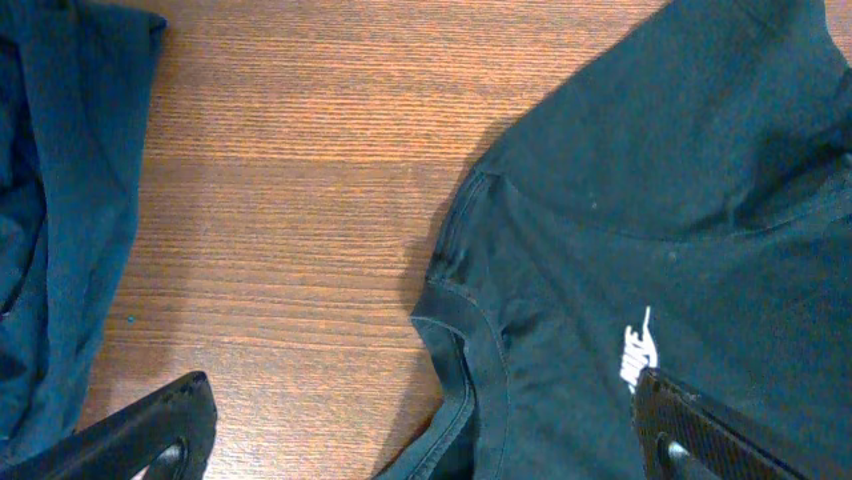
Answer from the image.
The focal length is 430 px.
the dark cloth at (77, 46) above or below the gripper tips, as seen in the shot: above
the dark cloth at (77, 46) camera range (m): 0.206
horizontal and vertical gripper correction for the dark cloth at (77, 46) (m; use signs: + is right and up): -0.168, 0.066
